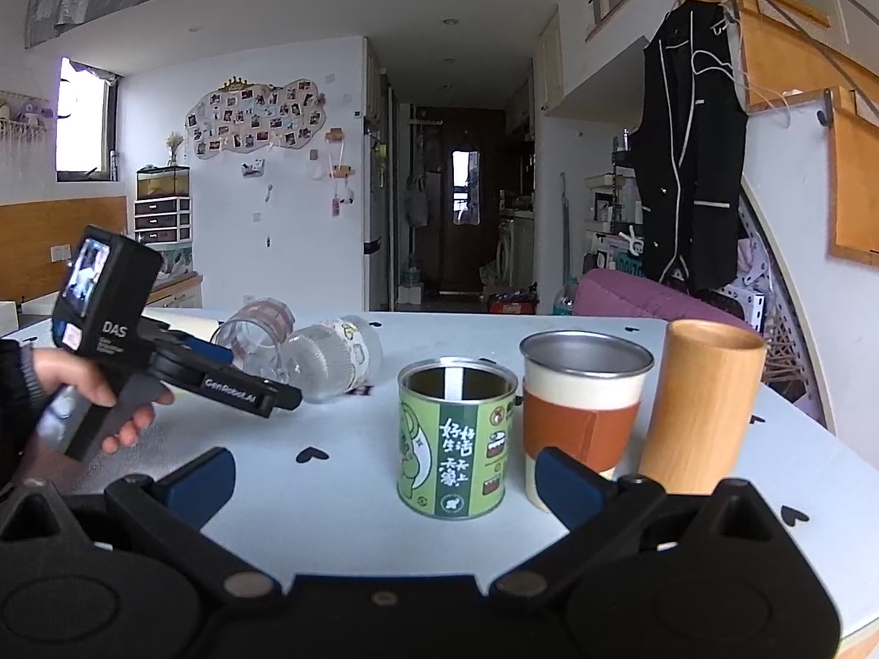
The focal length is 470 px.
- To find the wooden tumbler in a copy of this photo flipped top-to-bottom, should you look on the right or left?
- right
- To keep the wooden tumbler in view, which half of the photo should you cover, the right or left?
- left
